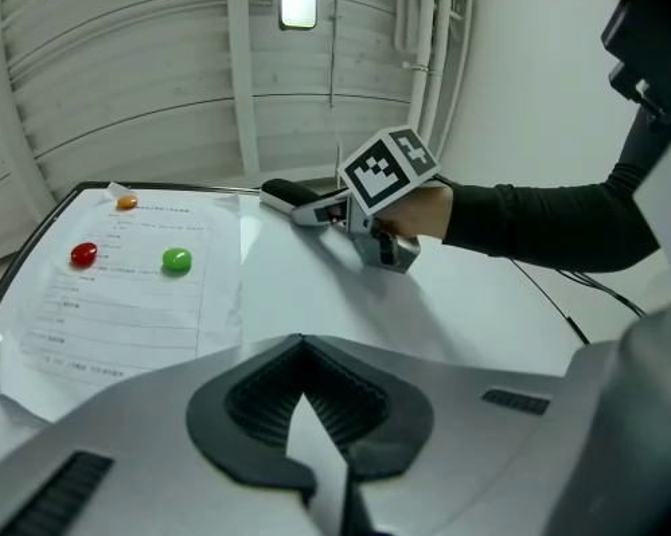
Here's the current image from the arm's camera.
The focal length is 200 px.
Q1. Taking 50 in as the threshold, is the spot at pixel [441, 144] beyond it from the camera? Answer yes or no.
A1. Yes

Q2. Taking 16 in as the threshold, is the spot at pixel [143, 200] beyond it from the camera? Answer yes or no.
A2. No

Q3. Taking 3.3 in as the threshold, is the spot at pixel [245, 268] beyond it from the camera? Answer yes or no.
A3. Yes

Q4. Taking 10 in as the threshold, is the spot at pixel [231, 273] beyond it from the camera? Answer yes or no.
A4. No

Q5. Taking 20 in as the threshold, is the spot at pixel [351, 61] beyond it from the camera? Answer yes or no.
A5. Yes

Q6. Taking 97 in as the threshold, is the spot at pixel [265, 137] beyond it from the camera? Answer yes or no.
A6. No

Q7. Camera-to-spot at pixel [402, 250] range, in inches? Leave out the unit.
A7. 10.4

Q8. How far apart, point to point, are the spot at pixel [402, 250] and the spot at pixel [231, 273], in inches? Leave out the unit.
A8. 8.2

